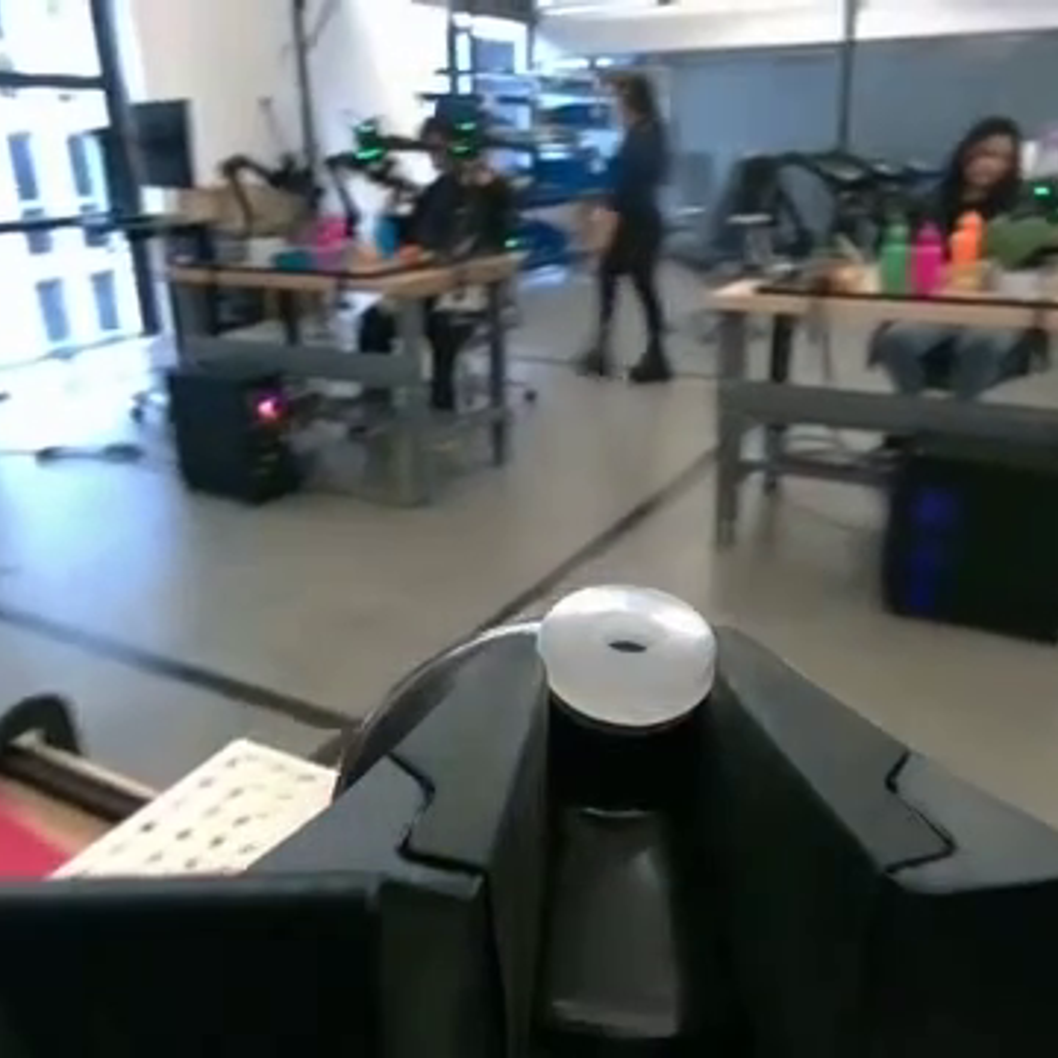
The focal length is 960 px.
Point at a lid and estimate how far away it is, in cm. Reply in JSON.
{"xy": [624, 659], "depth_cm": 9.7}
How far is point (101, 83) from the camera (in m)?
4.880
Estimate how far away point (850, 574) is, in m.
3.026
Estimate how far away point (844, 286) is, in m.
2.885
